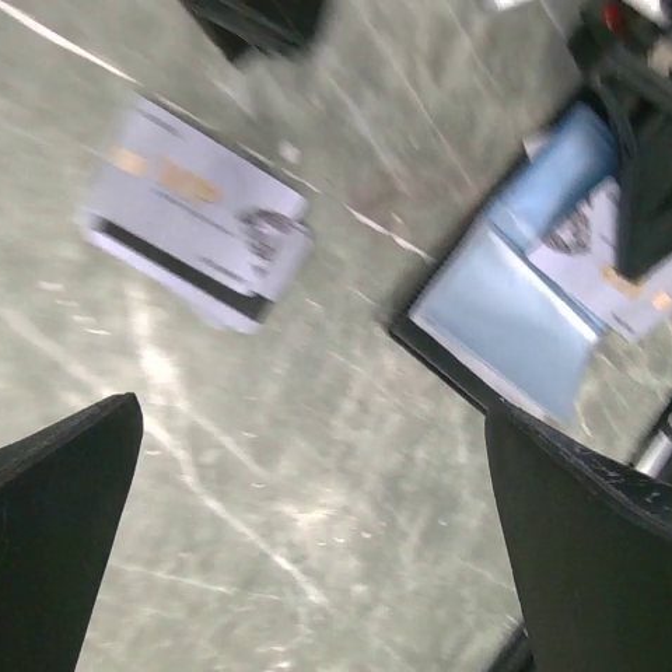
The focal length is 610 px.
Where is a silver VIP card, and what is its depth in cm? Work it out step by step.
Position in the image: (191, 213)
Opposite edges: (104, 163), (291, 279)
Size in the image = sqrt((291 - 104)^2 + (279 - 163)^2) = 220 px
Real size: about 9.8 cm
Depth = focal length * real size / size in the image = 610 * 9.8 / 220 = 27.2 cm
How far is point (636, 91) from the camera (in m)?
0.23
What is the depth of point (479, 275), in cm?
30.3
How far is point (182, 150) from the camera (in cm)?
27.0
